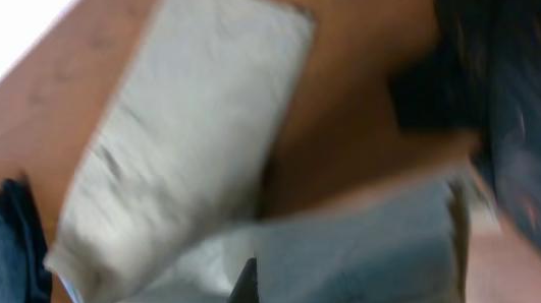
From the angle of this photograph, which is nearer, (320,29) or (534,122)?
(534,122)

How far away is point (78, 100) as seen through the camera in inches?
22.11

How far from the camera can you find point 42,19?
59.1cm

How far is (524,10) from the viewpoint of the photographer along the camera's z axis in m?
0.272

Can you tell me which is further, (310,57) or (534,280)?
(310,57)

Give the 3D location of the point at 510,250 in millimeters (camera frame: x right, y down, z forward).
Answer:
(211, 87, 287)

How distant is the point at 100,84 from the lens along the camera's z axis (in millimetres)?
538

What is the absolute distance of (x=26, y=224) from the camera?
585 millimetres

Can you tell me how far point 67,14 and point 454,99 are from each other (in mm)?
627

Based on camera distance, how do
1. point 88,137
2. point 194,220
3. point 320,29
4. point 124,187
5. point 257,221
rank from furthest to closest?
point 88,137, point 124,187, point 194,220, point 257,221, point 320,29

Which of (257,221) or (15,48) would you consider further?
(15,48)

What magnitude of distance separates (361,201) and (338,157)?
5.3 centimetres

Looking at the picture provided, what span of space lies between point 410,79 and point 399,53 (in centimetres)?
3.1

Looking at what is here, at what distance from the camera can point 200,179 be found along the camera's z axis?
1.446 feet

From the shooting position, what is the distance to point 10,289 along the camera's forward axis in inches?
22.04

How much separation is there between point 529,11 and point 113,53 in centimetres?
52.7

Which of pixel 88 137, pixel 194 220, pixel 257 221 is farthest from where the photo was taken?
pixel 88 137

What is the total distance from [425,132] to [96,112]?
49.0cm

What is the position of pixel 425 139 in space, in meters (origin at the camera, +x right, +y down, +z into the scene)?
(0.150, -0.011, 0.321)

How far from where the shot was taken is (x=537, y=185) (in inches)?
10.20

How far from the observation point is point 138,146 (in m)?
0.494

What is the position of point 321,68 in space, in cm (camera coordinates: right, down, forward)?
(5.7, -9.2, 37.1)

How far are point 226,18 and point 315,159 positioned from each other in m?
0.218
